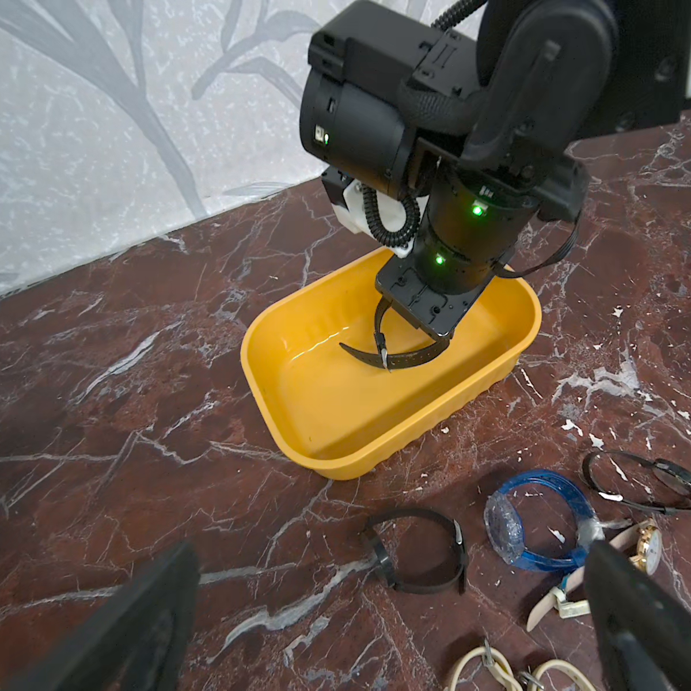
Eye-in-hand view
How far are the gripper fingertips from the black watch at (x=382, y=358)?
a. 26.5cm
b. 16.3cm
a. 26.5cm
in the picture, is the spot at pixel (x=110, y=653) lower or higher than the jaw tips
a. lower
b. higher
a. lower
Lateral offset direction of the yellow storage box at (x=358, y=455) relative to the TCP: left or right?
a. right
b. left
b. left
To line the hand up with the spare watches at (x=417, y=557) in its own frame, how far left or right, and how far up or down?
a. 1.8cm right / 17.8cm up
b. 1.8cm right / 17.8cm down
b. 1.8cm right / 17.8cm down
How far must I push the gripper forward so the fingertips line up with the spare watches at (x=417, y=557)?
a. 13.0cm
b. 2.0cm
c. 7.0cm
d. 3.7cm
a. 13.0cm
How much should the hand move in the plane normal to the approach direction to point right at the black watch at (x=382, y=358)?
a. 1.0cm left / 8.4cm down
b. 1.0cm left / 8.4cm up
a. 1.0cm left / 8.4cm down
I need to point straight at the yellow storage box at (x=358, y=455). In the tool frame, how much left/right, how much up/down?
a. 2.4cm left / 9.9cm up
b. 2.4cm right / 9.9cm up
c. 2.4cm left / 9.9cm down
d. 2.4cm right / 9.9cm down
c. 2.4cm left / 9.9cm down
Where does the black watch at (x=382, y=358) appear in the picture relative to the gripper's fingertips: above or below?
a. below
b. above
b. above
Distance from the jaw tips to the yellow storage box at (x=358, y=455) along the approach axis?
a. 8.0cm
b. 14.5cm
b. 14.5cm
